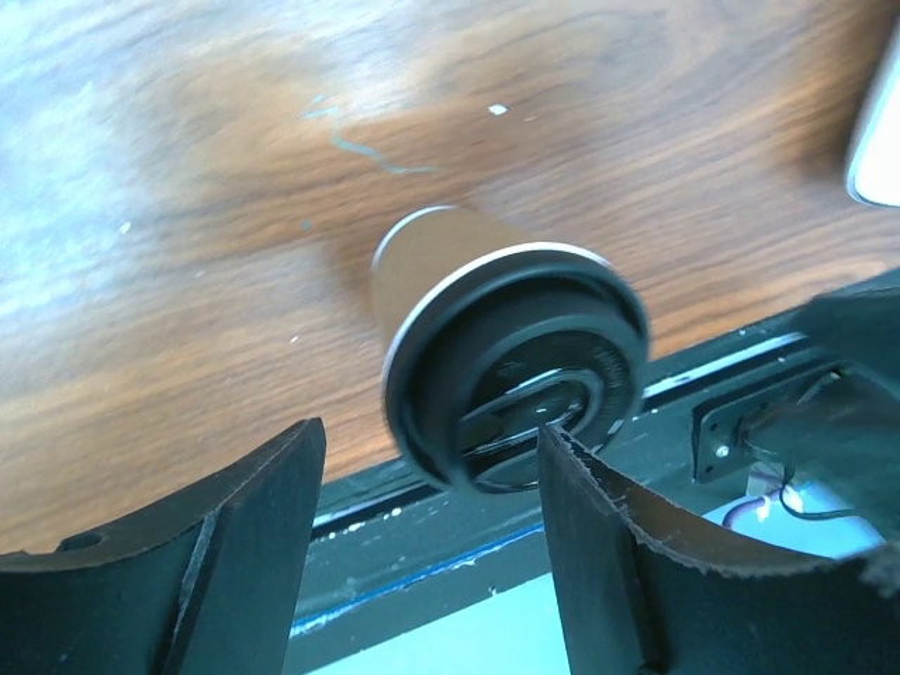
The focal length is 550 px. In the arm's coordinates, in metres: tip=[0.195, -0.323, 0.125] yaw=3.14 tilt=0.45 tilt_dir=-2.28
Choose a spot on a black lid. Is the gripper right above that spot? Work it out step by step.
Black lid: at (536, 341)
Going straight down, the gripper lands at: (422, 417)
Gap right in the picture ≈ 0.030 m
Gap up in the picture ≈ 0.022 m
Picture right, in the arm's axes = (cos(yaw), sin(yaw)) = (cos(3.14), sin(3.14)) = (-1.000, 0.002)
Picture up, in the arm's axes = (-sin(yaw), cos(yaw)) = (-0.002, -1.000)
Move = gap right · picture right + gap up · picture up = 0.030 · (-1.000, 0.002) + 0.022 · (-0.002, -1.000) = (-0.030, -0.022) m
Goal = tip + move = (0.195, -0.323) + (-0.030, -0.022) = (0.165, -0.345) m
Length of the move = √((-0.030)² + (-0.022)²) = 0.037 m
Lined up (within 0.02 m)? 0.037 ≥ 0.02, so no
